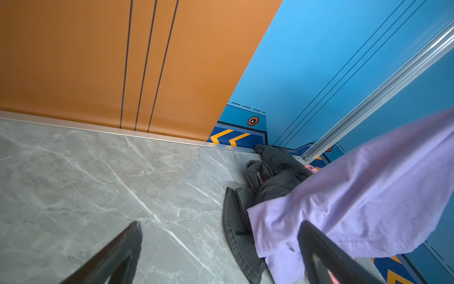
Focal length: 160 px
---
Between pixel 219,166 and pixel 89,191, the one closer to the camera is pixel 89,191.
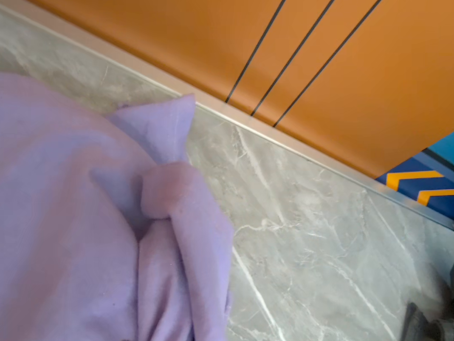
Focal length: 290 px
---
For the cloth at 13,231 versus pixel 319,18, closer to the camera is the cloth at 13,231.
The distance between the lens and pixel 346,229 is 13.7 inches.
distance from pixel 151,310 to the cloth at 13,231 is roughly 3.7 inches
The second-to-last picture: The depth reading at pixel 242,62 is 16.4 inches.
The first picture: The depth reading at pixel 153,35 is 12.9 inches.
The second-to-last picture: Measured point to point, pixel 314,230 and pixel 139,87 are 17.0 inches apart.
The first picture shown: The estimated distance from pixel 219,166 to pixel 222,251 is 8.7 inches.
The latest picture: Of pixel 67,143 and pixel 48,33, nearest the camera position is pixel 67,143.
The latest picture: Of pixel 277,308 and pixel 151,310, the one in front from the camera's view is pixel 151,310.
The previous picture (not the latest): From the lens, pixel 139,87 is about 15.4 inches away.
